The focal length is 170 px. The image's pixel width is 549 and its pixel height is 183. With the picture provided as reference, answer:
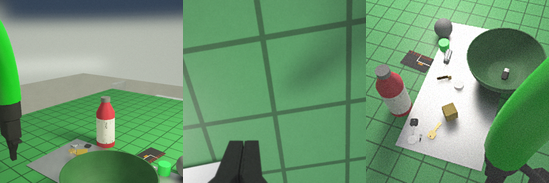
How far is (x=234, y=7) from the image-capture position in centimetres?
10.1

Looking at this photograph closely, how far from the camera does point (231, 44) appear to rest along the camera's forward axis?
0.356ft

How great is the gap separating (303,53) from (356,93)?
0.05 meters

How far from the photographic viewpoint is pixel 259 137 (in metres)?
0.14

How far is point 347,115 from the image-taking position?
134mm

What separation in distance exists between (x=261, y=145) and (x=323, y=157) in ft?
0.18

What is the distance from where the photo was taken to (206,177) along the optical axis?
0.14 meters

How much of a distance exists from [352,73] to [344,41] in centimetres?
2.3

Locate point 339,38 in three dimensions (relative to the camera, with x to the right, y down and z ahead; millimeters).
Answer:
(42, -34, 113)

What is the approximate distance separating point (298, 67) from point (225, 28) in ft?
0.18

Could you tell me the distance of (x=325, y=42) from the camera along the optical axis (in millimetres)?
113

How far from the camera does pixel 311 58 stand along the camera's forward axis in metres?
0.12

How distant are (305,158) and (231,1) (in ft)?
0.42

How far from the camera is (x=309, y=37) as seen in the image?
0.365ft

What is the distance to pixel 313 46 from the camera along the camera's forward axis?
0.11 m

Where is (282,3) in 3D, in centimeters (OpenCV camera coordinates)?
(0.5, -5.3, 10.3)

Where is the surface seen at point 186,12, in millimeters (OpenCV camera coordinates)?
(-53, -47, 100)

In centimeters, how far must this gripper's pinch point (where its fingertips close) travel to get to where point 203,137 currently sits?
5.1

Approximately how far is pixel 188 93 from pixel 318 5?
0.10 metres
